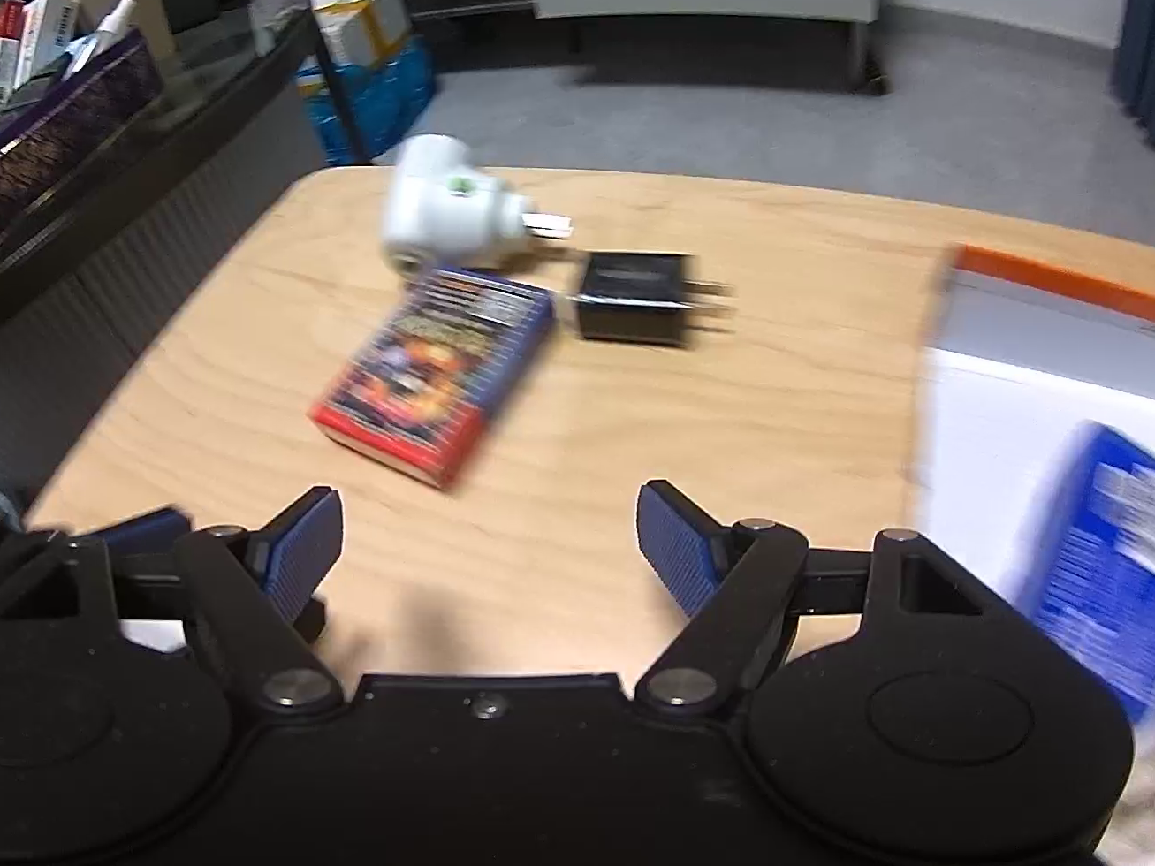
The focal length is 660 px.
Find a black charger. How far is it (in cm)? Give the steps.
Position in the image: (634, 298)
Endpoints: (576, 292), (691, 301)
Size in the image = sqrt((691 - 576)**2 + (301 - 292)**2) = 115 px
True size ~ 4.4 cm
Distance from the camera = focal length * true size / size in the image = 660 * 4.4 / 115 = 25.3 cm
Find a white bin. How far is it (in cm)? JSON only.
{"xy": [1016, 426], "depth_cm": 18.1}
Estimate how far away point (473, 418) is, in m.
0.227
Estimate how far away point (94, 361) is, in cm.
45.8
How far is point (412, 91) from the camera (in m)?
1.280
